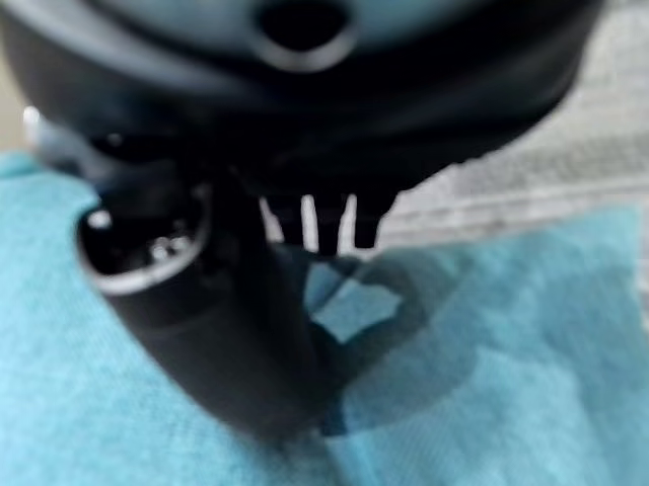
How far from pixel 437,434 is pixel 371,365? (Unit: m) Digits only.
0.033

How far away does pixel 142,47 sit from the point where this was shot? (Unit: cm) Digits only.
4.5

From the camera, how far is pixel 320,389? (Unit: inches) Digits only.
3.8

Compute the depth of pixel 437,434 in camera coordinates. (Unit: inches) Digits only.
4.3

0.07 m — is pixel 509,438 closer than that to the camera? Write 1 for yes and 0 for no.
0

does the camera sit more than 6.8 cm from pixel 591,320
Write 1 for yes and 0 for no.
1

